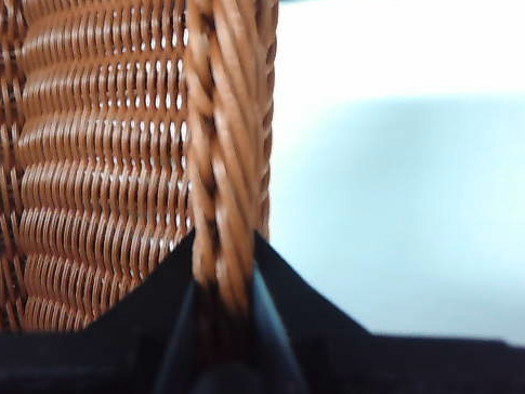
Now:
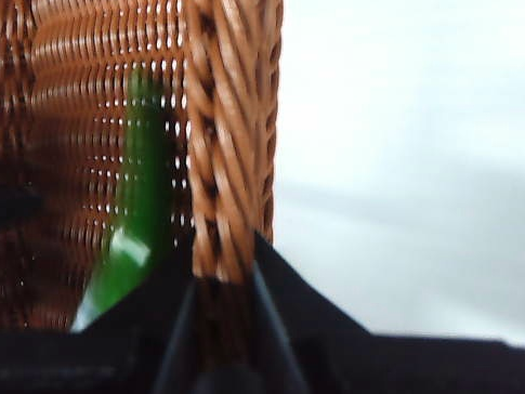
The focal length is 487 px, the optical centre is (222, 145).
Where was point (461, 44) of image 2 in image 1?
[285, 164]
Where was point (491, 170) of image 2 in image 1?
[294, 231]
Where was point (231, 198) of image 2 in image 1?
moved
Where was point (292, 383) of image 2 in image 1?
on the gripper
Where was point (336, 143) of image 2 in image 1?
hidden
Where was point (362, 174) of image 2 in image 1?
hidden
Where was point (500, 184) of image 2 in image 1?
[297, 239]
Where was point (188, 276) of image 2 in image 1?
on the gripper
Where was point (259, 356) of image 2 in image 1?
on the gripper
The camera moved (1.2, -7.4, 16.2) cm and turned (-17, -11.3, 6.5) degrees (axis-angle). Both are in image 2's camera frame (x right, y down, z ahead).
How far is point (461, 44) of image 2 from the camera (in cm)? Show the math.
Same point in image 1: (285, 164)
Lens distortion: small
Corrected for the turn = (285, 164) rotated by (17, 11.3, -6.5) degrees = (385, 0)
Shift in x = 385 - 461 = -76 px
Pixels from centre = 385 - 222 = 163 px
Depth = (focal length * move right - pixels from centre * move ahead) / shift = (487 * 1.2 - 163 * 16.2) / (-76) = (584.4 - 2640.6) / (-76) = -2056.2 / (-76) = 27.1 cm
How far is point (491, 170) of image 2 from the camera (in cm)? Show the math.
Same point in image 1: (294, 231)
Lens distortion: small
Corrected for the turn = (294, 231) rotated by (17, 11.3, -6.5) degrees = (398, 71)
Shift in y = 71 - 170 = -99 px
Pixels from centre = 71 - 145 = -74 px
Depth = (focal length * move down - pixels from centre * move ahead) / shift = (487 * (-7.4) - (-74) * 16.2) / (-99) = (-3603.8 - (-1198.8)) / (-99) = -2405 / (-99) = 24.3 cm
